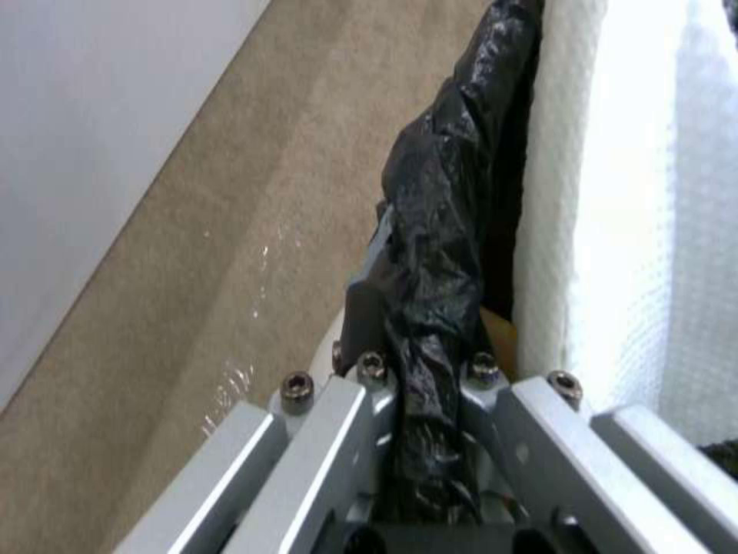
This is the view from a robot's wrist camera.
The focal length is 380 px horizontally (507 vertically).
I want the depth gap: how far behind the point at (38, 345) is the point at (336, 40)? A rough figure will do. Behind the point at (38, 345), at a greater camera distance, sits the point at (336, 40), by 37 cm.
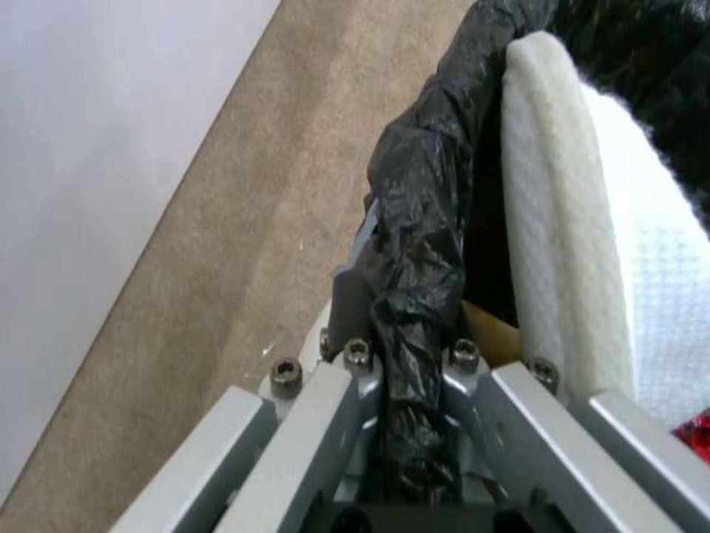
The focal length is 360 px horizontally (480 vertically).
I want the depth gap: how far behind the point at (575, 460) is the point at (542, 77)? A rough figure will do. Behind the point at (575, 460), at a greater camera distance, sits the point at (542, 77), by 6 cm.
